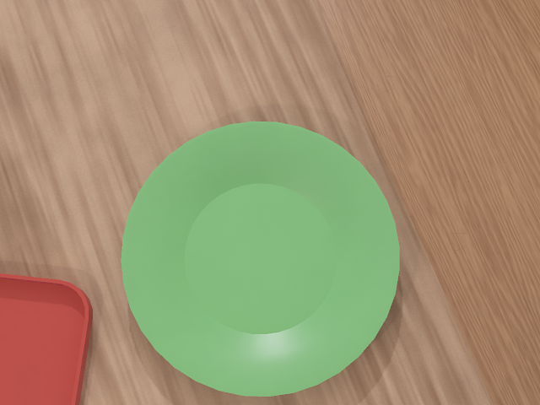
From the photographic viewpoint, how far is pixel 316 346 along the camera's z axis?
1.519 ft

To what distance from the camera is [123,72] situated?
0.512 metres

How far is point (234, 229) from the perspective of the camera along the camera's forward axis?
1.594 feet

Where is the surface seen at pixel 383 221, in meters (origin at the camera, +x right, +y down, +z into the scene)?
(0.067, 0.011, 0.475)

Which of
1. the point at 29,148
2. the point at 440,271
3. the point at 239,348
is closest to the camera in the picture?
the point at 239,348

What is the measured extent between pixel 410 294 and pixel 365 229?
4.8 cm

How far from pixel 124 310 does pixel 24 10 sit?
20.8 centimetres

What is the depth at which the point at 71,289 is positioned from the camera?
47.7cm

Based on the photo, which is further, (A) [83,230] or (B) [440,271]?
(B) [440,271]

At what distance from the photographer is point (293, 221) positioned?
0.487m

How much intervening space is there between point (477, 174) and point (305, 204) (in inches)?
39.72

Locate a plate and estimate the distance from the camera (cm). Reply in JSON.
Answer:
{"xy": [260, 258], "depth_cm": 48.2}

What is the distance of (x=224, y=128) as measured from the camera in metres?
0.486

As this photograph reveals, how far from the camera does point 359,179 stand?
481 mm

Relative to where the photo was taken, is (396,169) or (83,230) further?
(396,169)

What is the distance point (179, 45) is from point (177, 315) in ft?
0.573

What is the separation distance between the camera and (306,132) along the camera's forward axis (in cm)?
48.6

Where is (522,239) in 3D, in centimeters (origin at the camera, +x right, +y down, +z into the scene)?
(44.5, 6.5, 140.9)
